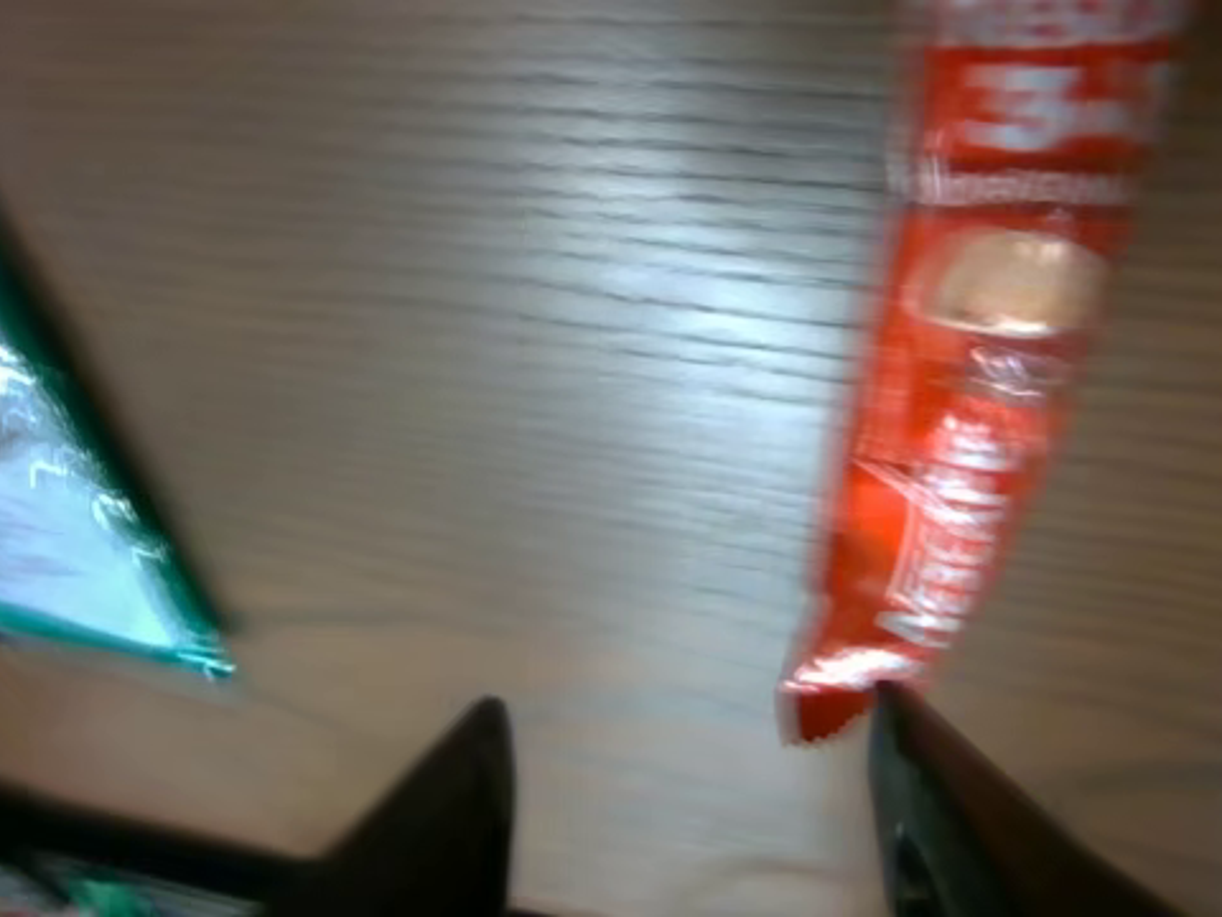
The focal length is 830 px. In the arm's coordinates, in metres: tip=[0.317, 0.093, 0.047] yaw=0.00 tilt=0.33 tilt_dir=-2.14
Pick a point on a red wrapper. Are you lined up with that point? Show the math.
Red wrapper: at (1045, 75)
Spot straight below the gripper: (738, 433)
Error right in the picture: about 0.030 m
Error up in the picture: about 0.064 m
Picture right, in the arm's axes = (cos(yaw), sin(yaw)) = (cos(0.00), sin(0.00)) = (1.000, 0.000)
Picture up, in the arm's axes = (-sin(yaw), cos(yaw)) = (0.000, 1.000)
Move = error right * picture right + error up * picture up = 0.030 * (1.000, 0.000) + 0.064 * (0.000, 1.000) = (0.030, 0.064) m
New position = tip + move = (0.317, 0.093) + (0.030, 0.064) = (0.347, 0.157) m
Length of the move = sqrt(0.030^2 + 0.064^2) = 0.071 m
Lined up (within 0.02 m)? 0.071 >= 0.02, so no
